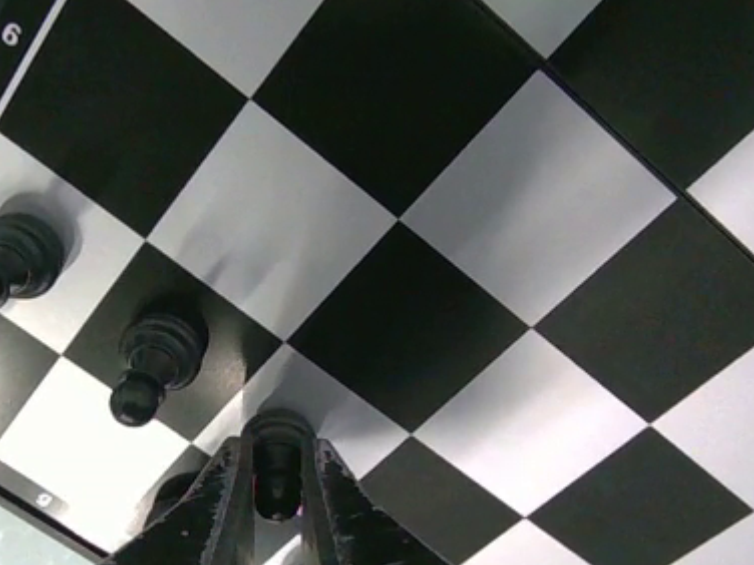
Q: From the tips of the fingers, how far is it to the chessboard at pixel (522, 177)?
A: 0.066 meters
